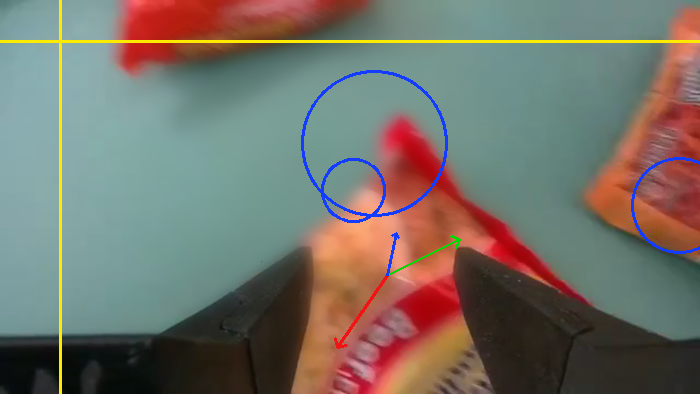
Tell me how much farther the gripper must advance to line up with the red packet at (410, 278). Around 0.6 cm
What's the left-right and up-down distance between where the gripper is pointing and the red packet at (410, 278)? 0.9 cm to the right, 1.0 cm down
